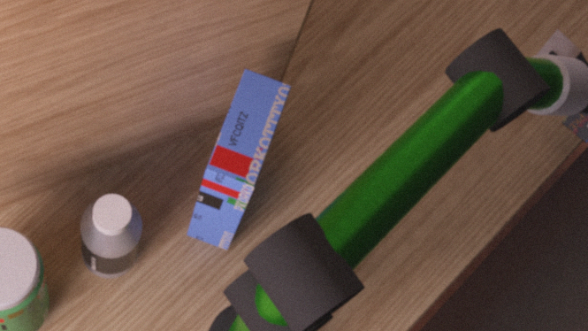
Is the point at (528,237) at less than 700mm from the camera? True or false?
False.
From the camera's viewpoint, is the point at (529,118) closer in than the bottle at (110,236)? True or false?
False.
Check: the jar at (1,284) nearer than 1200mm to camera? True or false?
True.
